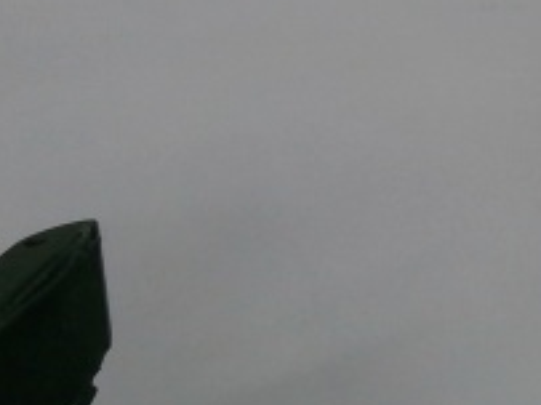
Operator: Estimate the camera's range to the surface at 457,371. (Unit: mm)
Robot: 176 millimetres.
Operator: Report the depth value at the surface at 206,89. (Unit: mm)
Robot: 267 millimetres.
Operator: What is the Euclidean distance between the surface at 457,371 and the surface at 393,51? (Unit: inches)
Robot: 7.2 inches.
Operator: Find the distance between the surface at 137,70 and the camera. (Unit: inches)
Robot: 10.8 inches.
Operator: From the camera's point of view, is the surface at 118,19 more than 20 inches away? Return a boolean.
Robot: False
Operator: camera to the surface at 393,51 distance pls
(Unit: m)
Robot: 0.303 metres.
